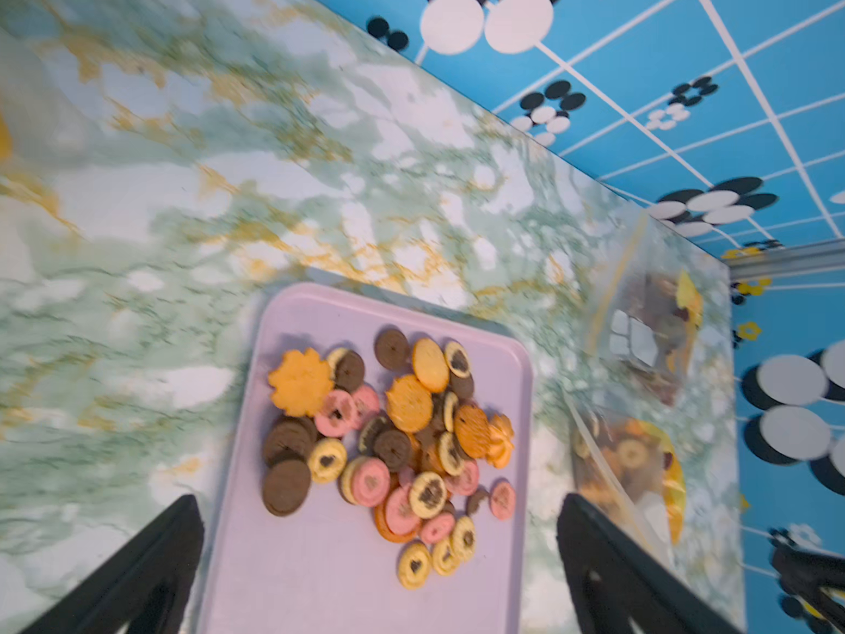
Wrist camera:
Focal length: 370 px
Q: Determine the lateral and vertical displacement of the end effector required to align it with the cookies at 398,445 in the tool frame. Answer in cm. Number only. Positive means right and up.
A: [2.0, -12.9]
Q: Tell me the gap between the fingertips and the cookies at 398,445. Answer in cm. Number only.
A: 19.5
